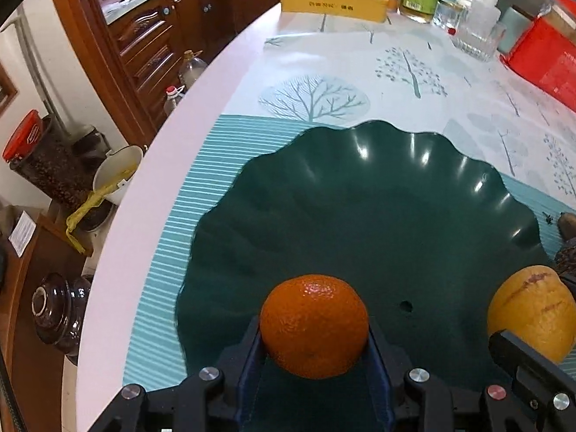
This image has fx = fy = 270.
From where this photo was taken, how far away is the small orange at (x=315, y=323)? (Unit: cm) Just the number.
9.4

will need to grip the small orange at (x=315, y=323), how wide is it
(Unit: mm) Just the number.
42

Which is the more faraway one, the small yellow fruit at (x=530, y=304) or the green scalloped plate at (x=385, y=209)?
green scalloped plate

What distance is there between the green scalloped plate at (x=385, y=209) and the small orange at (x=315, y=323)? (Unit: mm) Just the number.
98

